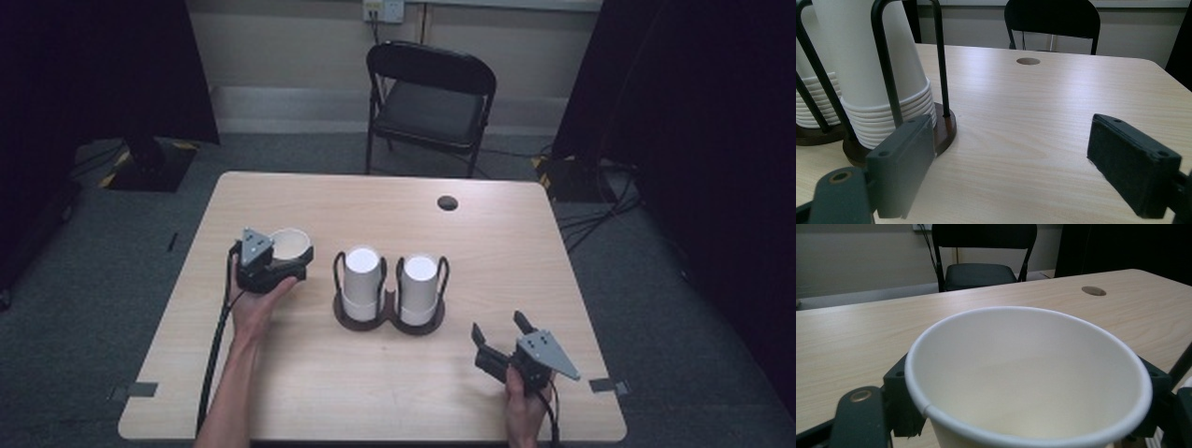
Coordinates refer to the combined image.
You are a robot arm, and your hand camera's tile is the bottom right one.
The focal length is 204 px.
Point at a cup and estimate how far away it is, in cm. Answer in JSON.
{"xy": [1030, 378], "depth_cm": 10.0}
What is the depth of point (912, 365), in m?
0.066
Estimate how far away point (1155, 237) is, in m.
1.015
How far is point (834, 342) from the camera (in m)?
0.247
